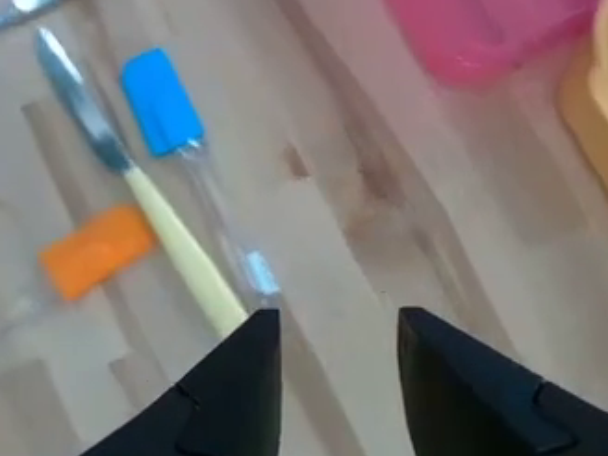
Input: From the camera's viewpoint, is point (63, 104) closer in than point (410, 358)? True or false?
Output: False
Input: From the camera, how far is point (379, 86)?
Output: 35.7 centimetres
Input: Please tell me the depth of point (86, 345) as seen from the camera.
Output: 32.0 centimetres
Input: how far is it point (379, 86) to point (63, 104)
Output: 18.3 centimetres
Input: I'd like the distance from the camera to point (219, 329).
Output: 32.1 centimetres
Input: how far between point (86, 345) and point (63, 126)
Output: 12.5 centimetres
Input: i need the depth for point (63, 126)
Output: 34.3 centimetres
